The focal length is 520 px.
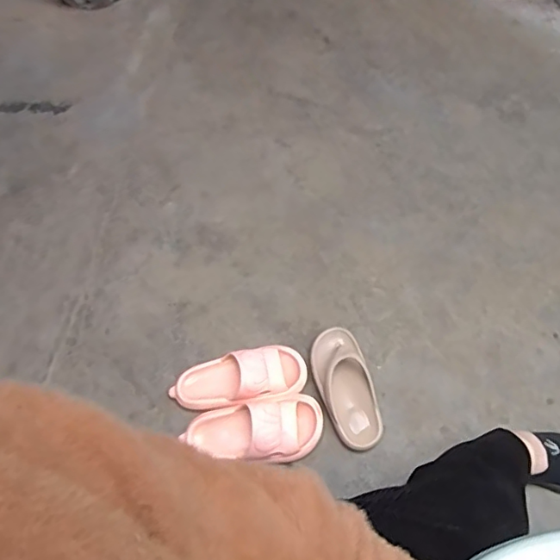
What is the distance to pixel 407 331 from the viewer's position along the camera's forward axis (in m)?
1.044

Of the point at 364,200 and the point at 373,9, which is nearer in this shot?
the point at 364,200

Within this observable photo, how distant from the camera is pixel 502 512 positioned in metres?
0.478

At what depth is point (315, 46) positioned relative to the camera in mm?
1562

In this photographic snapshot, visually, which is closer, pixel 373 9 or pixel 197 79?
pixel 197 79

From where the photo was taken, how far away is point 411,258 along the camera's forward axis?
1.158 meters

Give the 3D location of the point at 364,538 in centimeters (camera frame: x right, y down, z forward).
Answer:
(5.4, 16.0, 31.8)

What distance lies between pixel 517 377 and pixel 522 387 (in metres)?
0.021

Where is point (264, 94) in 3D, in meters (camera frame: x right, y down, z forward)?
(-0.035, -0.520, 1.459)

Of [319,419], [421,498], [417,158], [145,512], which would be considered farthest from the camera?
[417,158]

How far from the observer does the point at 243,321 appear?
1.069 metres

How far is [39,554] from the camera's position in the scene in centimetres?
15.4

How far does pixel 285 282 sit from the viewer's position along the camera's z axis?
111.1 cm

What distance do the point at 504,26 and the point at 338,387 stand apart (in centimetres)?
141.8

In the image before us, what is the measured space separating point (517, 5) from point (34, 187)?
64.40 inches

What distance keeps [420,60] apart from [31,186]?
3.782 ft

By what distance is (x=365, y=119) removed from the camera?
1.397 m

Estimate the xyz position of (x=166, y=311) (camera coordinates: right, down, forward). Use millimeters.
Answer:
(-219, 62, 1077)

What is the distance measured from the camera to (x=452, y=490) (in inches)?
19.64

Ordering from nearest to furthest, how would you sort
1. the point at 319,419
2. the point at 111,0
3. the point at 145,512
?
the point at 145,512
the point at 319,419
the point at 111,0

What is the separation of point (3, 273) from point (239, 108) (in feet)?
2.276

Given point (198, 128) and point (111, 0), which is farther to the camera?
point (111, 0)

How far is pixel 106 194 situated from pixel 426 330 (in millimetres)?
762
